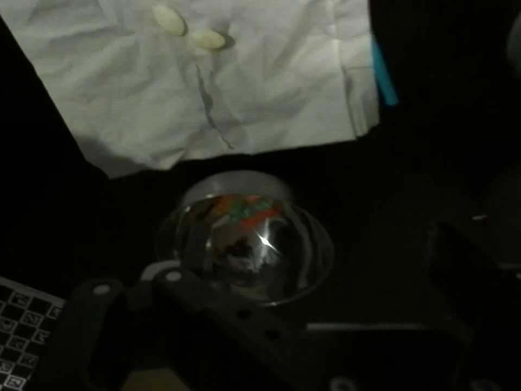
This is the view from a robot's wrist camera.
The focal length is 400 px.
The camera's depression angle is 48 deg.
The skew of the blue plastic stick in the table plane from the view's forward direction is 29 deg.
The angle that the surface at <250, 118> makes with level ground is 2 deg.
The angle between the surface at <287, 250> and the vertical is 38 deg.
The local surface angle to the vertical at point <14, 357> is 52 deg.
